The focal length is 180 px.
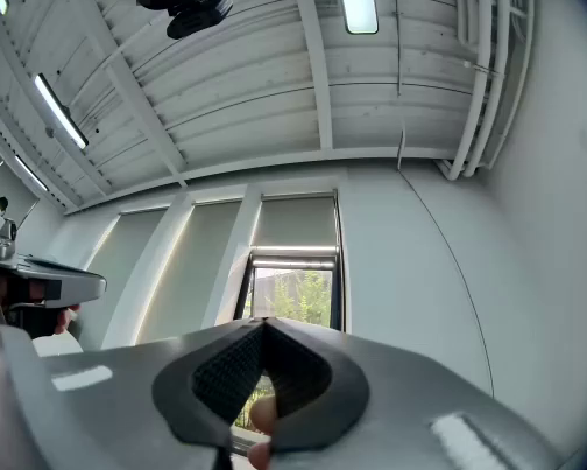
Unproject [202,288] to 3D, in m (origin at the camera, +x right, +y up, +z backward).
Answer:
(-0.714, -0.434, -1.249)

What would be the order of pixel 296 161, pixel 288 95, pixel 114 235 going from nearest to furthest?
pixel 288 95 → pixel 296 161 → pixel 114 235

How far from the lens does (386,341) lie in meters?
0.75

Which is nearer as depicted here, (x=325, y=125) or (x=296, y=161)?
(x=325, y=125)

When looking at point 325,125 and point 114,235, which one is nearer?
point 325,125

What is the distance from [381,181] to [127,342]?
8.166ft

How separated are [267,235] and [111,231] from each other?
2754 mm

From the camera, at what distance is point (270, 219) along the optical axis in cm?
158.6

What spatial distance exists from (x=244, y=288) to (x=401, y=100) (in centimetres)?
196.5

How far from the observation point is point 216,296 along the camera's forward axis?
98.3 cm

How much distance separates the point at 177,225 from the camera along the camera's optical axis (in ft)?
5.32

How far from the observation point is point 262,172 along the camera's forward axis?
67.07 inches

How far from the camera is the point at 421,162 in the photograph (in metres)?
1.50

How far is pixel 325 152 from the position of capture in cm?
144.7

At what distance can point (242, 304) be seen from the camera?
120.5 cm

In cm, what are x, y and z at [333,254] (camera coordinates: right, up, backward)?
(30.4, -14.9, -133.1)

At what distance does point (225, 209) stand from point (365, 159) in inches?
59.02

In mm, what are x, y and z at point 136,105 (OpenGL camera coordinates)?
(-1438, 1252, -1035)

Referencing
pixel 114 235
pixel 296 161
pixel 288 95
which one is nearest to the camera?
pixel 288 95

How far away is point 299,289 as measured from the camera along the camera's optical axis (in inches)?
55.58

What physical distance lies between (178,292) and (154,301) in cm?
28.4

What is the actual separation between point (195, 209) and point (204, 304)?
45.99 inches

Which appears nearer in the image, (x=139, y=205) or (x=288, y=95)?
(x=288, y=95)
